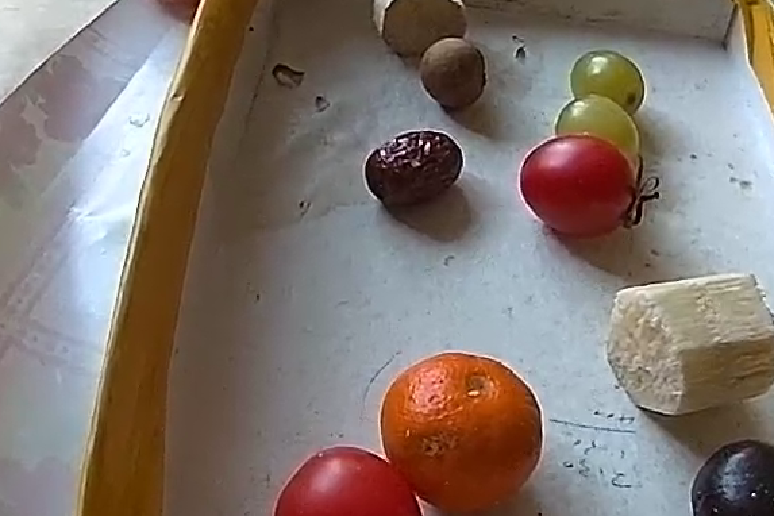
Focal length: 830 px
For an observer way out past the brown round fruit near 453,74 and the mandarin near 462,430, facing the camera, which would be the background object, the mandarin near 462,430 or the brown round fruit near 453,74?

the mandarin

If objects were handed over in order from the top of the image to the bottom, which of the mandarin near 462,430 or the wrinkled red date would be handed over first?

the wrinkled red date

Cropping in from just one edge, from which edge, top or bottom, would the wrinkled red date survive longer than the brown round fruit near 453,74?

top

If a lamp at the camera lit two equally pale objects, which would get more light, the brown round fruit near 453,74 or the mandarin near 462,430?

the mandarin

